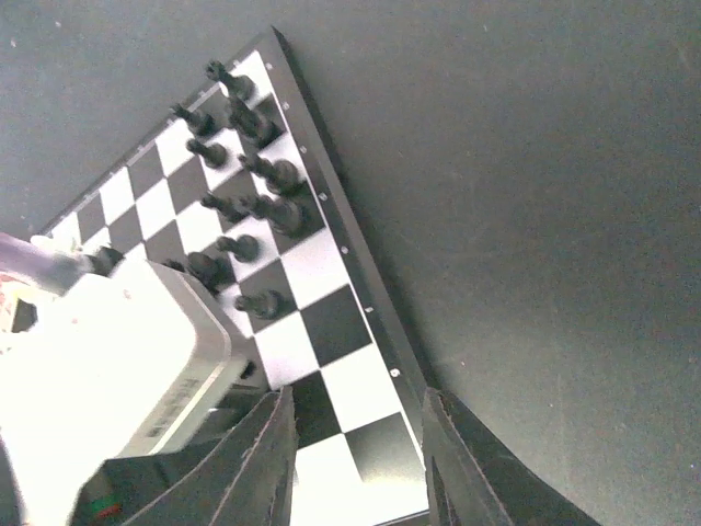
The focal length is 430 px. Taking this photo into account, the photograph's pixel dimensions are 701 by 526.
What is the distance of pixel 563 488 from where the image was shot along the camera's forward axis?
169mm

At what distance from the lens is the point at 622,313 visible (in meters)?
0.168

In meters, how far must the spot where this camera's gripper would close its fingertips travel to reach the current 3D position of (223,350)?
0.039

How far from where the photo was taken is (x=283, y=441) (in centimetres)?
8.3

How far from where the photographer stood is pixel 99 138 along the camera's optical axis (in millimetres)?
356

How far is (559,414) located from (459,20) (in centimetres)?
19.4

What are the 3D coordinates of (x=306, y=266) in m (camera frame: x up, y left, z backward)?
(-0.001, 0.021, -0.222)

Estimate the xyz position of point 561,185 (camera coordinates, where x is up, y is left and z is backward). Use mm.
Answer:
(34, -93, -185)

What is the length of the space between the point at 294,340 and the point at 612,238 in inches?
5.94

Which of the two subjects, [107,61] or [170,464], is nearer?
[170,464]

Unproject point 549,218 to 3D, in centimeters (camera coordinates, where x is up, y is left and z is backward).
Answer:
(2.0, -8.8, -18.5)

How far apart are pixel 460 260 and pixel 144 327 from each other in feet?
0.469

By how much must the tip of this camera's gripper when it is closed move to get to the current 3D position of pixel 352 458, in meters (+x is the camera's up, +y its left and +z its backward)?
(-0.056, 0.000, -0.100)

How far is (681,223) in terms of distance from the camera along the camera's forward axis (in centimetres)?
16.3

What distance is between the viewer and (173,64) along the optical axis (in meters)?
0.322

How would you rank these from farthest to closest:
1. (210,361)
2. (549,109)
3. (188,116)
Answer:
(188,116)
(549,109)
(210,361)

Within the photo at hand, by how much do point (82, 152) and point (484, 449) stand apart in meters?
0.408

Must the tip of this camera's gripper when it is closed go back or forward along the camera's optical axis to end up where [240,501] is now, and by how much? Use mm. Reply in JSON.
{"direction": "back", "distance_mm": 39}

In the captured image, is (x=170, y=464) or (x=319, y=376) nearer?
(x=170, y=464)

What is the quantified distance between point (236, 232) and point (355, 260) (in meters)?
0.080

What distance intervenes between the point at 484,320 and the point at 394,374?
4.7 cm

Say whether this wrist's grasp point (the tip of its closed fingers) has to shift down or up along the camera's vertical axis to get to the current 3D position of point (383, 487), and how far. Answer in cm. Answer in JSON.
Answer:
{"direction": "down", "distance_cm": 6.5}

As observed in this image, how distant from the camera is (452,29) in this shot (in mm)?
219

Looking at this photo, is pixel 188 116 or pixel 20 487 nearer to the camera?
pixel 20 487

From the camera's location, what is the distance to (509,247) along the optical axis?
7.54 inches

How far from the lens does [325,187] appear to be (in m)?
0.223

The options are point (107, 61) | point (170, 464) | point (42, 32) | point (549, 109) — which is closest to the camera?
point (170, 464)
